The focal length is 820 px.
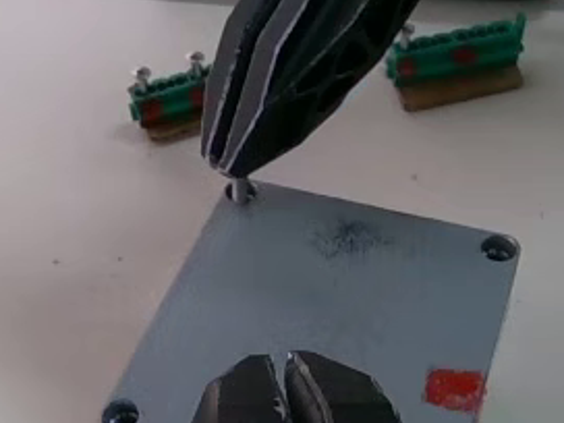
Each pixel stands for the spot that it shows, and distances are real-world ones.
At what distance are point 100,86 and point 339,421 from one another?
0.891 ft

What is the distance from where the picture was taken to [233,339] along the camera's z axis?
171 mm

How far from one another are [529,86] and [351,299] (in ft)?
0.530

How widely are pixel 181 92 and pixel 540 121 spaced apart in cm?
12.5

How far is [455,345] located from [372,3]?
7.3 centimetres

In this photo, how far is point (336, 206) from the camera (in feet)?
0.640

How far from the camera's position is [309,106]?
7.39 inches

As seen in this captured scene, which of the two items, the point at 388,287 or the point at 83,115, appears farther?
the point at 83,115

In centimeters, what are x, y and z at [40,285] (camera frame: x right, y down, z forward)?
(-7.9, 2.4, 26.0)

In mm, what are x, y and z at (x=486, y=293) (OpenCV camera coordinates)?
(43, 18, 177)

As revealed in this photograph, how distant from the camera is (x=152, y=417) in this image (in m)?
0.159

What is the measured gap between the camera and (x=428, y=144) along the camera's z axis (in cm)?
29.1

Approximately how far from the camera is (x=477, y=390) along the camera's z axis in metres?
0.162

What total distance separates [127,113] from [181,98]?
0.092 ft

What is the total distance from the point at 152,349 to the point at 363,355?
0.146 ft

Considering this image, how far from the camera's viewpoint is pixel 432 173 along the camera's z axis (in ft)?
0.926

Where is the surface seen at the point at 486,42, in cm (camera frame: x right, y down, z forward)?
(7.0, -5.8, 30.0)

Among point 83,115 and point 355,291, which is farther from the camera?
point 83,115

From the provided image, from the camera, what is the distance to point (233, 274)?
18.3 cm

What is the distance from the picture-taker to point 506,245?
0.616ft
